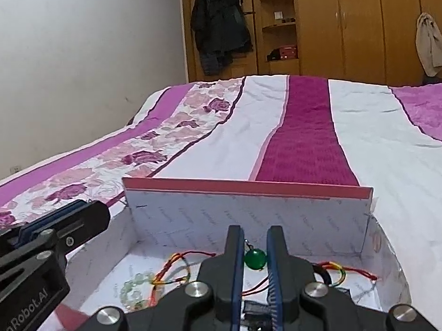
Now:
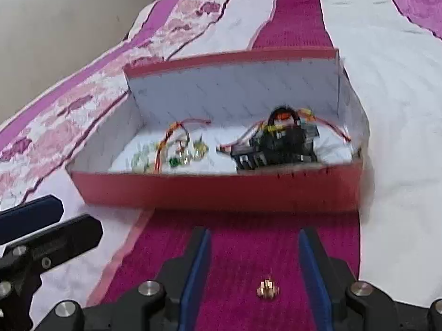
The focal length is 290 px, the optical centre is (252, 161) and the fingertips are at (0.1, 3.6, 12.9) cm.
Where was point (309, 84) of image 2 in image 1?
[334, 224]
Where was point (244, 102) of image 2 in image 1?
[256, 238]
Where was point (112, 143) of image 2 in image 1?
[101, 261]
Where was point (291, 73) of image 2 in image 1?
[315, 211]
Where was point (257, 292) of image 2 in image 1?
out of view
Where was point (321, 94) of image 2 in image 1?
[345, 235]
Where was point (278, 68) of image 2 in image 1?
[301, 205]
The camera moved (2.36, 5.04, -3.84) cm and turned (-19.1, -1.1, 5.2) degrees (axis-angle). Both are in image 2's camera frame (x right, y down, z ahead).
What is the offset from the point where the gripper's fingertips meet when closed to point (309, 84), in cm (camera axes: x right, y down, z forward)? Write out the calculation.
Match in image 1: (334, 224)
Lens distortion: too large to triangulate
Depth by eye ≈ 31.9 cm
Right of the camera ≈ 6.5 cm
Down from the camera ≈ -8.9 cm
Offset = (right, down, depth) - fingertips = (6.5, -8.9, 31.9) - (0.1, 3.6, 12.9) = (6.4, -12.5, 19.0) cm
Between the fingers? no
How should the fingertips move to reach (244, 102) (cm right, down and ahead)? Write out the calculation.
Match in image 1: (256, 238)
Lens distortion: too large to triangulate
Depth by eye ≈ 35.1 cm
Right of the camera ≈ -1.0 cm
Down from the camera ≈ -7.3 cm
Offset = (right, down, depth) - fingertips = (-1.0, -7.3, 35.1) - (0.1, 3.6, 12.9) = (-1.1, -10.9, 22.2) cm
Between the fingers? no
